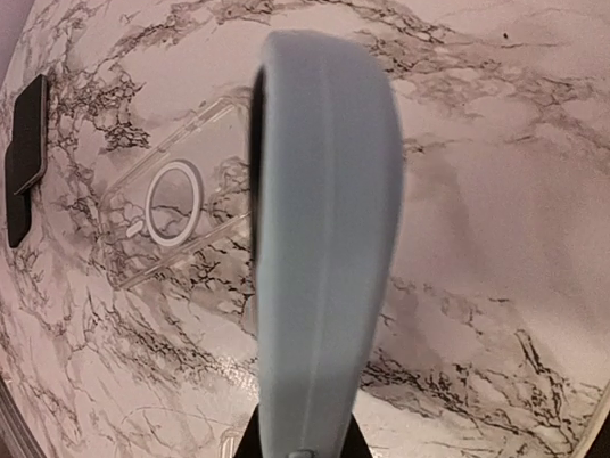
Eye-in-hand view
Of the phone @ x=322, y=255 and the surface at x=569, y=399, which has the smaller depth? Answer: the phone @ x=322, y=255
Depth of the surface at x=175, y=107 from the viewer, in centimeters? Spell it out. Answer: twenty-five centimetres
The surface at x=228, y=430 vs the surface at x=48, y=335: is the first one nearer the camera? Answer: yes
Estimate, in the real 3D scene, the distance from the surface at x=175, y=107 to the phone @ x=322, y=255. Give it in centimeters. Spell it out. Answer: twenty-five centimetres
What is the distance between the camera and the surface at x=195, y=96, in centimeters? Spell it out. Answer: twenty-four centimetres
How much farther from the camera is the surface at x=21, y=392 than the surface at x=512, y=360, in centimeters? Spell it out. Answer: twenty-four centimetres
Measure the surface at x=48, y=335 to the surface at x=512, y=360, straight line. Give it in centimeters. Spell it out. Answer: forty centimetres
